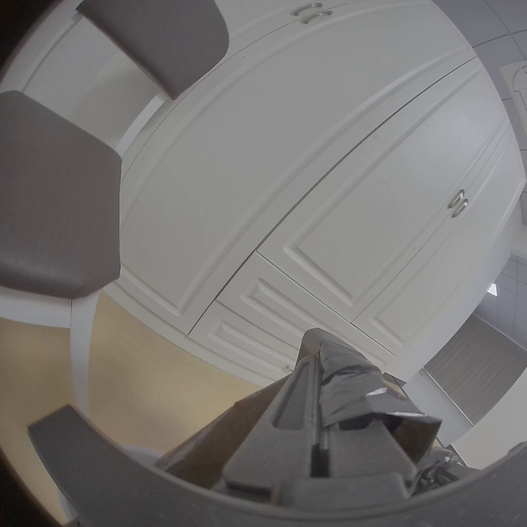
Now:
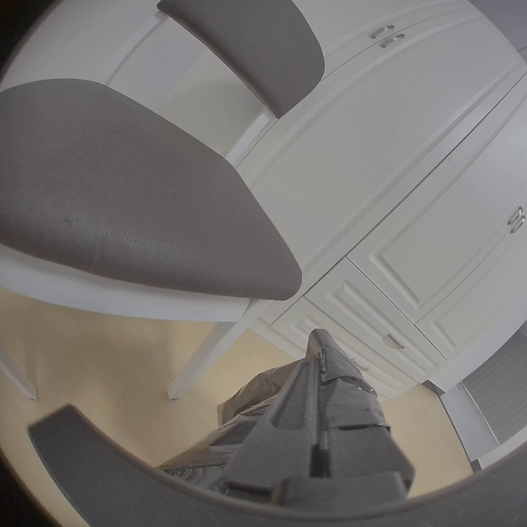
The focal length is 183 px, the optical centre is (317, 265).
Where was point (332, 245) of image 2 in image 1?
[239, 238]
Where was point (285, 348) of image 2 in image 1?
[210, 360]
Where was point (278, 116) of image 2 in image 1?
[174, 97]
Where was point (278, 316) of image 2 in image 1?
[193, 324]
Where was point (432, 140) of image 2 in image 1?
[353, 115]
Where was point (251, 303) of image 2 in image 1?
[72, 305]
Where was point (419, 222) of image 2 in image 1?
[341, 206]
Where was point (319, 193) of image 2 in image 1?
[219, 178]
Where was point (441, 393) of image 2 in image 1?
[403, 383]
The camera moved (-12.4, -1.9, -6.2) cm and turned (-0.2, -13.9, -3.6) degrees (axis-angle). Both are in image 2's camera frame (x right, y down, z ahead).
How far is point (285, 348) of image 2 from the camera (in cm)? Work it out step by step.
Match in image 1: (210, 360)
Lens distortion: too large to triangulate
Depth by eye ~ 67.4 cm
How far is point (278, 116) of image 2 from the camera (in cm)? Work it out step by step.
Match in image 1: (174, 97)
Lens distortion: too large to triangulate
Depth by eye ~ 34.7 cm
